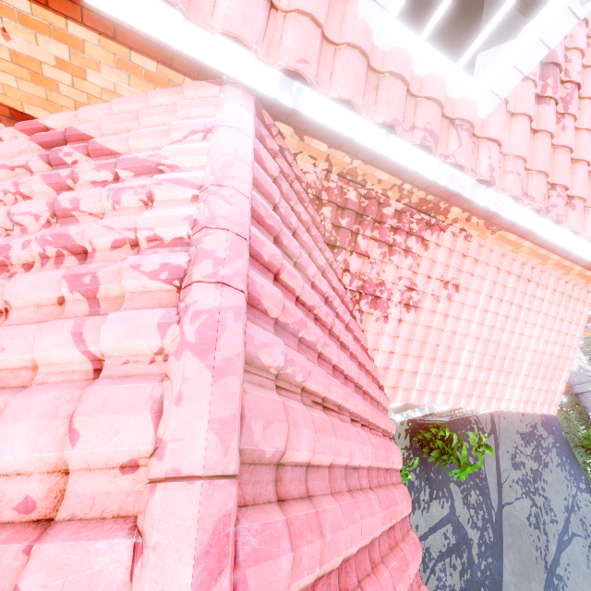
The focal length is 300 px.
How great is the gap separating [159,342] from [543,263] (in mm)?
7418

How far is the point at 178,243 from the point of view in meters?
1.88

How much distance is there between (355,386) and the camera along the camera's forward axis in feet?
11.8

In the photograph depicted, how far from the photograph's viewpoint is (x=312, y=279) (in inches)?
120

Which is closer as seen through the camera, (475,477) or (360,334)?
(360,334)

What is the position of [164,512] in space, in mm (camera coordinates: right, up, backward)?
(-455, -757, -1029)

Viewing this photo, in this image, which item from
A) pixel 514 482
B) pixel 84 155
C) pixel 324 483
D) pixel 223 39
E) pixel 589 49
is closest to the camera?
pixel 324 483

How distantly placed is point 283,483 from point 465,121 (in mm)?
3902

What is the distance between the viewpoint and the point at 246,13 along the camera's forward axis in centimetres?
223

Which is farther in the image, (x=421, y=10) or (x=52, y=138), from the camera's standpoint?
(x=421, y=10)

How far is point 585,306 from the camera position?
7.05 m

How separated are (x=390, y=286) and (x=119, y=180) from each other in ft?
12.6

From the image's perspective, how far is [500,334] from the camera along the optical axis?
19.5ft

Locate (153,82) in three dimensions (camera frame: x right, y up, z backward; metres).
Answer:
(-1.46, 2.19, -3.04)

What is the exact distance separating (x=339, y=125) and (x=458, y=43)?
12.6 meters

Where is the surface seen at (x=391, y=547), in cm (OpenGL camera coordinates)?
(102, -265, -312)

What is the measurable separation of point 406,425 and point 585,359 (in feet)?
42.0

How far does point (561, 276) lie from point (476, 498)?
7127 millimetres

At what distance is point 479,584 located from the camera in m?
7.71

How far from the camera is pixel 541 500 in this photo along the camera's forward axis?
33.7 feet

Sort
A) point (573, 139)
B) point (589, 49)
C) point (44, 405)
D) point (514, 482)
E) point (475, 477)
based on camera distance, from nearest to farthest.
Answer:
point (44, 405) → point (573, 139) → point (589, 49) → point (475, 477) → point (514, 482)

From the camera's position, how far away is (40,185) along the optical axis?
2.41m

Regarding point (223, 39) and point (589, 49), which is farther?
point (589, 49)
